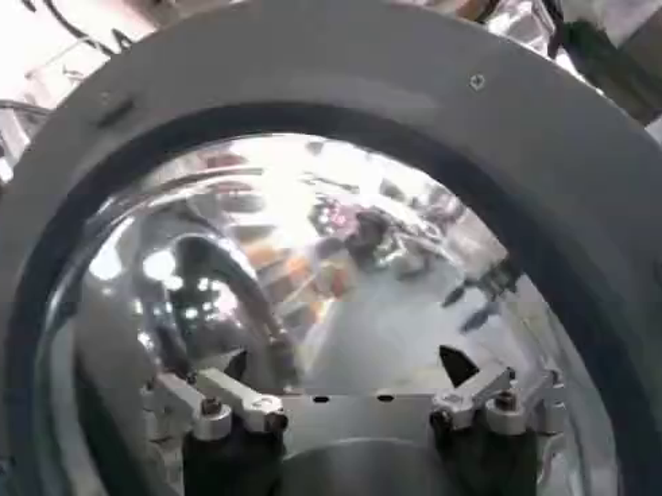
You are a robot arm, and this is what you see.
Q: From this vantage point, how far off is the spot at pixel [624, 96]?
A: Around 1.19 metres
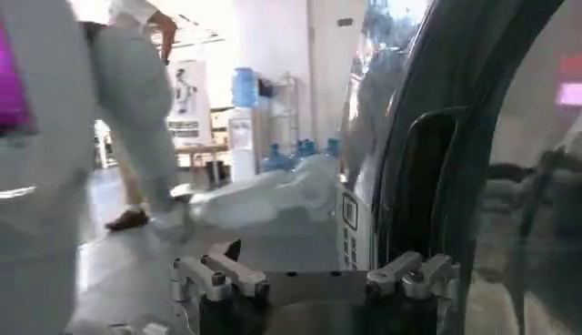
Q: From this vantage point, how far off is the spot at pixel [294, 118]?
A: Around 3.75 metres
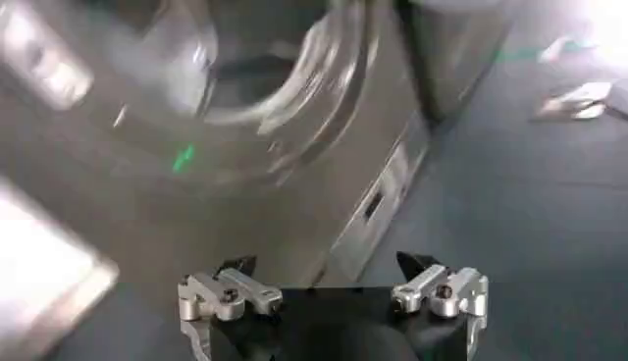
Q: From this vantage point, how far off is the spot at pixel [581, 339]?
A: Around 0.43 metres
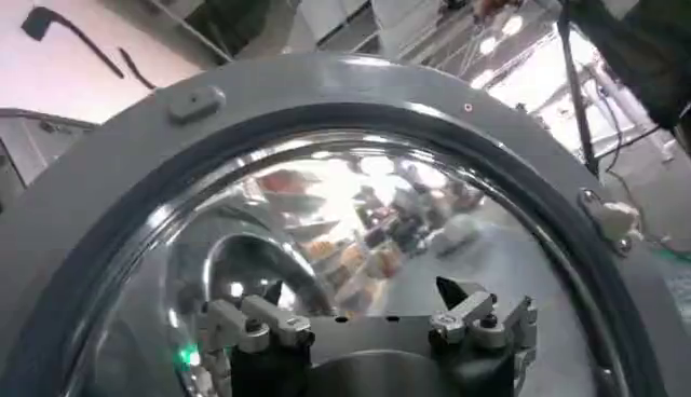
Q: From this vantage point, how far off is the spot at pixel [319, 33]?
A: Around 3.93 metres
